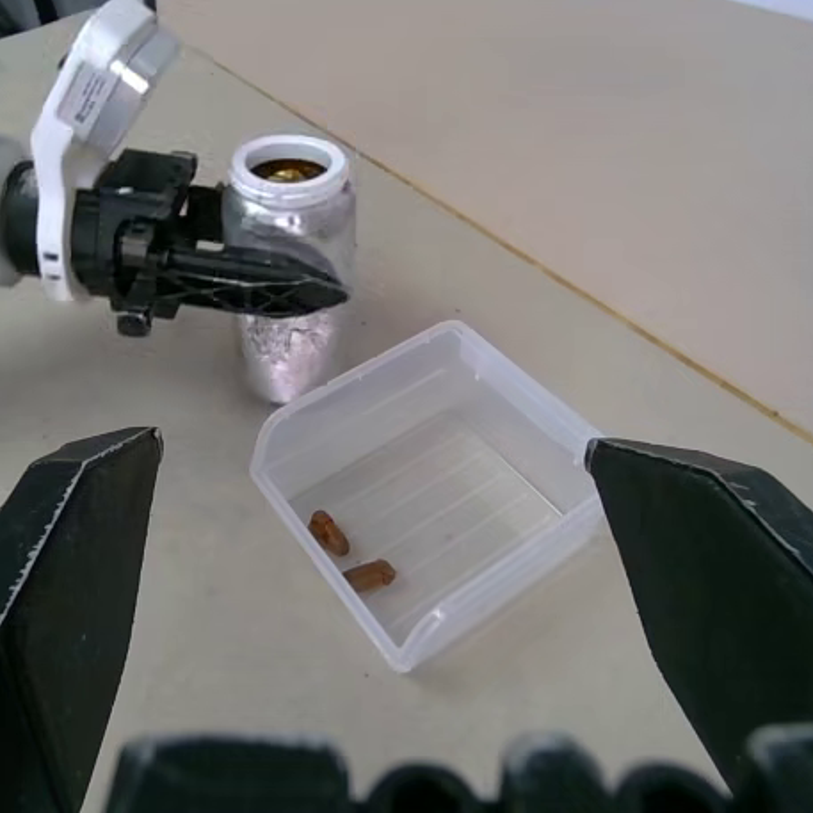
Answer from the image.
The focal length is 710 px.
Query: Across, is the box bigger than 3 in?
Result: Yes.
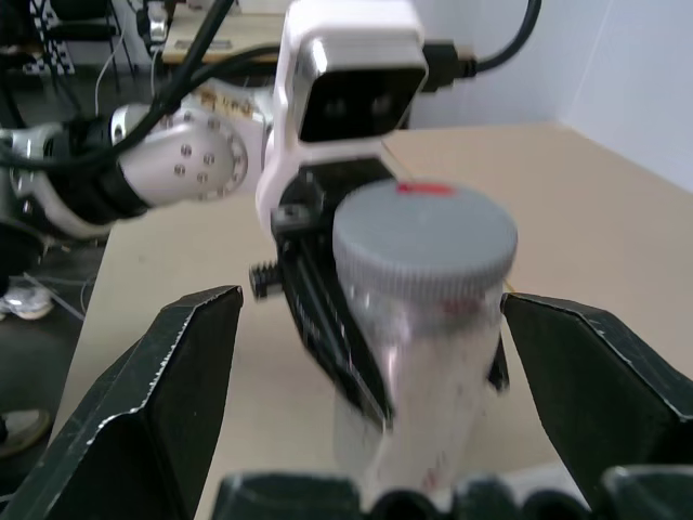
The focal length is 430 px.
Query: Across, is the lid bigger than 0.84 in?
Result: Yes.
